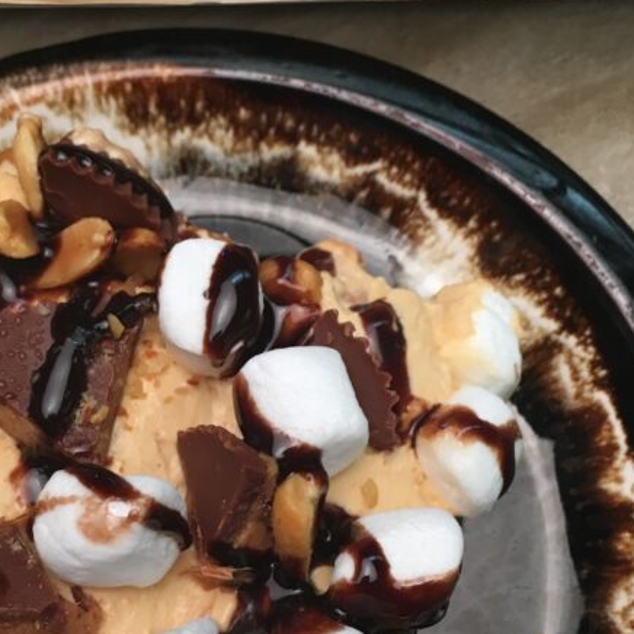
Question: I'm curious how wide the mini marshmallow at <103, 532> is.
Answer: Somewhere near 0.6 inches.

